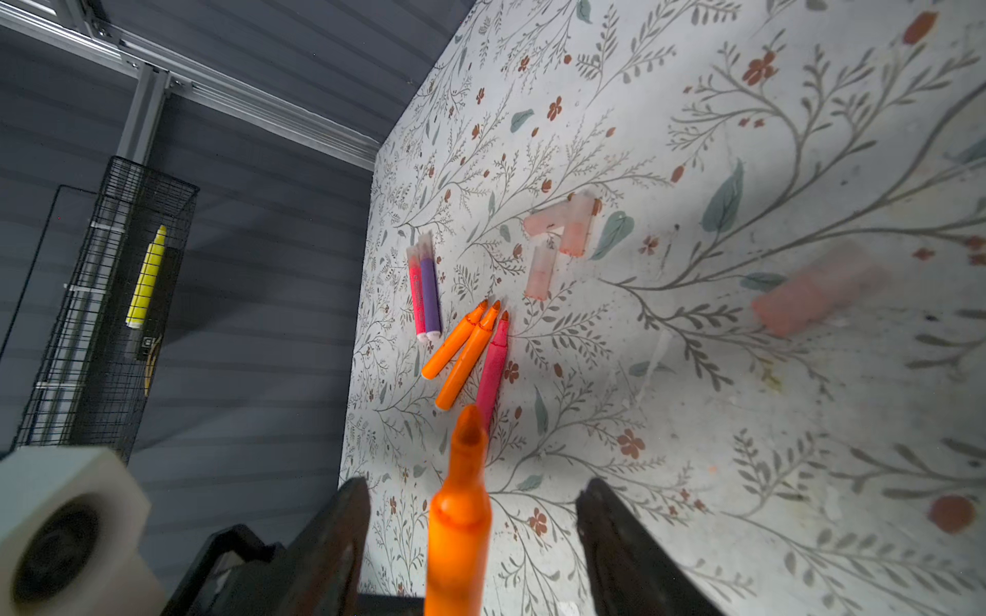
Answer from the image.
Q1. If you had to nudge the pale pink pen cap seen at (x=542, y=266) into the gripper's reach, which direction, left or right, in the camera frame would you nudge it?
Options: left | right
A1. left

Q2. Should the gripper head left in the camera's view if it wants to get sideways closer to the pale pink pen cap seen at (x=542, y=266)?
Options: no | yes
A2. no

